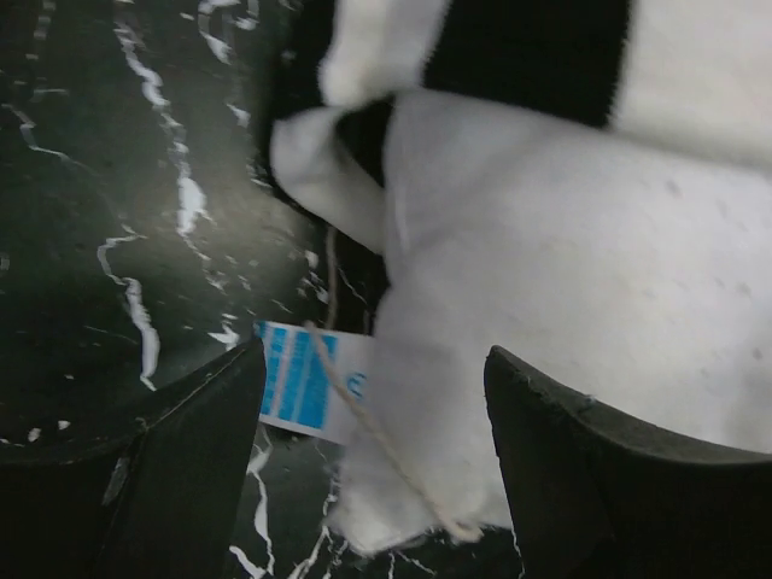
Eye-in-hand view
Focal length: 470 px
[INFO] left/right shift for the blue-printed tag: Left 0.034 m
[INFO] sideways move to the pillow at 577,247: Right 0.065 m
